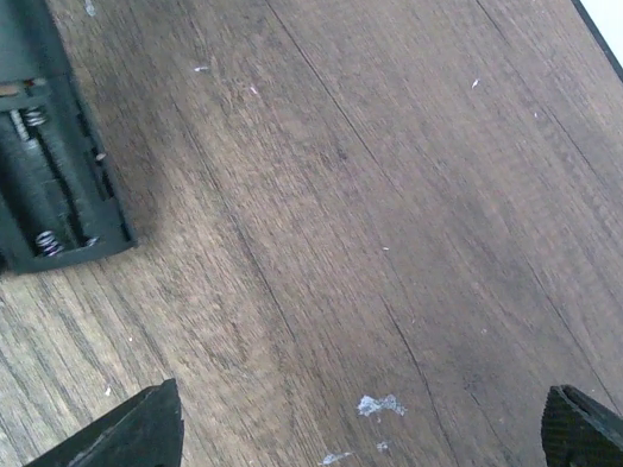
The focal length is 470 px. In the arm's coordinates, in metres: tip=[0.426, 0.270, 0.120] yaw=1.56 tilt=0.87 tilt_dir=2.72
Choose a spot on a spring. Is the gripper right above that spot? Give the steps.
Spring: at (46, 241)
Spot straight below the gripper: (271, 411)
Offset right in the picture: about -0.084 m
Offset up in the picture: about 0.053 m
Picture right, in the arm's axes = (cos(yaw), sin(yaw)) = (cos(1.56), sin(1.56)) = (0.011, 1.000)
Picture up, in the arm's axes = (-sin(yaw), cos(yaw)) = (-1.000, 0.011)
Move = offset right * picture right + offset up * picture up = -0.084 * (0.011, 1.000) + 0.053 * (-1.000, 0.011) = (-0.054, -0.083) m
Target = tip + move = (0.426, 0.270) + (-0.054, -0.083) = (0.372, 0.187) m
Length of the move = sqrt((-0.054)^2 + (-0.083)^2) = 0.099 m
Lined up (within 0.02 m)? 0.099 >= 0.02, so no
